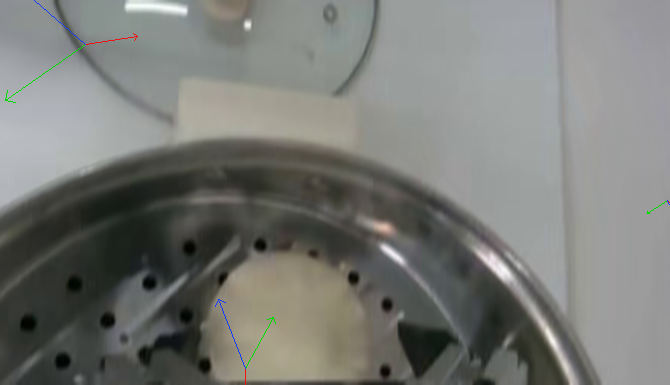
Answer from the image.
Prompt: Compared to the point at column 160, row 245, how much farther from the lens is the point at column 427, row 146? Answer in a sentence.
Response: I'd say 22.1 centimetres.

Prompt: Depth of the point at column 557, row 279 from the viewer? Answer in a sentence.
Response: I'd say 48.0 centimetres.

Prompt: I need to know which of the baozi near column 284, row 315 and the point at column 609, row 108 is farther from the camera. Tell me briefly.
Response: The point at column 609, row 108, I'd say.

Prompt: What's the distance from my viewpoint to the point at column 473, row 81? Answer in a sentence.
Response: It's about 49.9 centimetres away.

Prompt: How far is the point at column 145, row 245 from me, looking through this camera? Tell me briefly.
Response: About 24.2 centimetres.

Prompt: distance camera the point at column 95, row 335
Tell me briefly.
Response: Looks like 23.3 centimetres.

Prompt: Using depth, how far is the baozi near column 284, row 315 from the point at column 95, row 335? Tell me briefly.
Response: ~9.4 centimetres

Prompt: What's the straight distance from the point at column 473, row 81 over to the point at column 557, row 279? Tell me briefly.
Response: About 20.0 centimetres.

